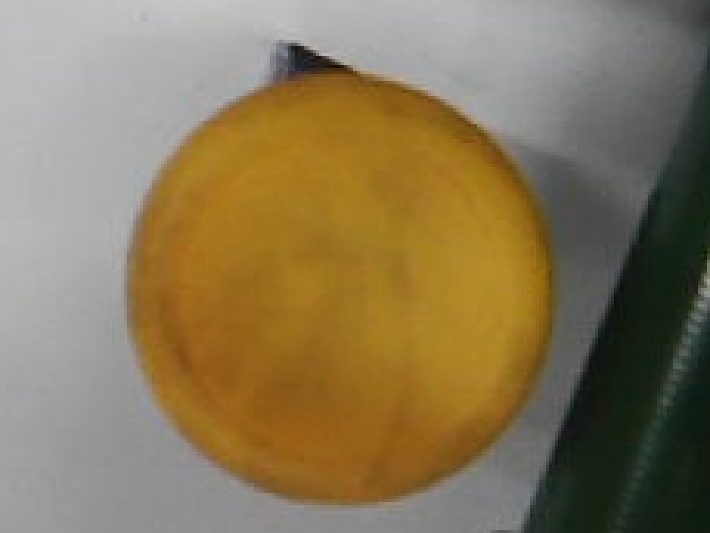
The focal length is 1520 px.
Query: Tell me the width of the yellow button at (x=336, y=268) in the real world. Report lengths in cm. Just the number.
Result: 3.7
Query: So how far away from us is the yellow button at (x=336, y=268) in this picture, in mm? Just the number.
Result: 133
